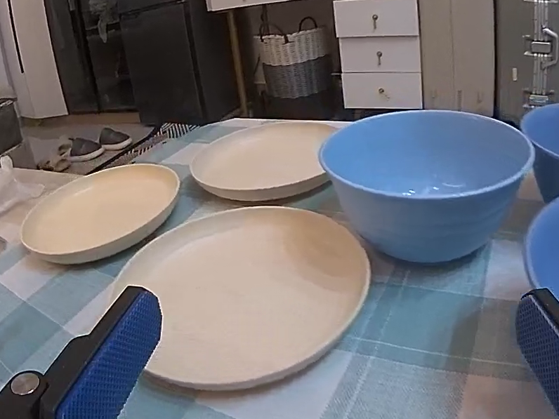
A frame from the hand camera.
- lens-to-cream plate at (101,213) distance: 465 mm
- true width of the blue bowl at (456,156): 136 mm
